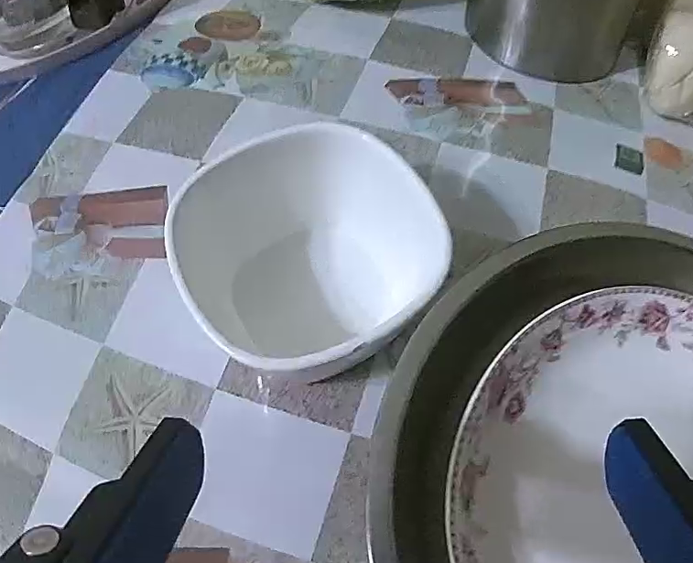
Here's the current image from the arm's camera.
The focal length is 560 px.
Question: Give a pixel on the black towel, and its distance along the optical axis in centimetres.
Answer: I can't answer that: there isn't a black towel in the photo.

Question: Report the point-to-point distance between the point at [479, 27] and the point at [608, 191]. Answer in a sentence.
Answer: distance from the point at [479, 27] to the point at [608, 191] is roughly 16.2 centimetres

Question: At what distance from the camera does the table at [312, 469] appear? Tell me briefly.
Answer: The camera depth at the table at [312, 469] is 24.1 centimetres.

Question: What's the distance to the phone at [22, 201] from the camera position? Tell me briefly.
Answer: I can't find the phone in this picture.

